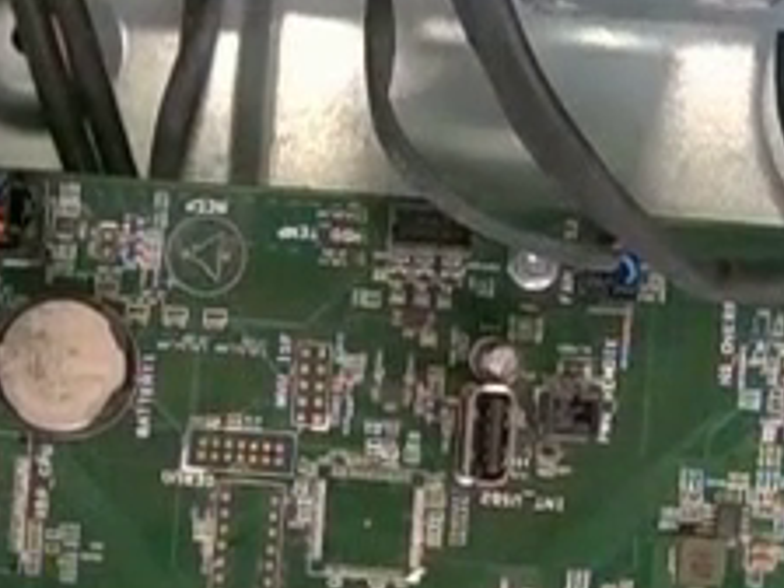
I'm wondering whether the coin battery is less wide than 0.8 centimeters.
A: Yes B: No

B: No

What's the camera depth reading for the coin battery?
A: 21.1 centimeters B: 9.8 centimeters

A: 21.1 centimeters

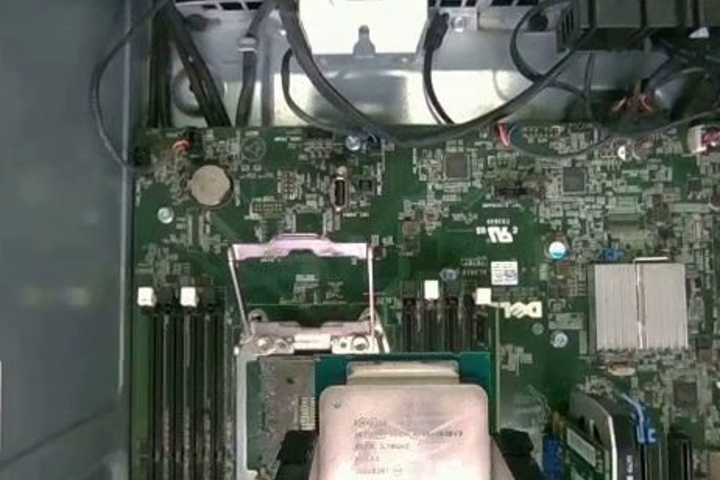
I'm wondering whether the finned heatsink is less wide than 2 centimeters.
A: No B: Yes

A: No

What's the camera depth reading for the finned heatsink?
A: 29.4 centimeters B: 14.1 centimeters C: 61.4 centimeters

A: 29.4 centimeters

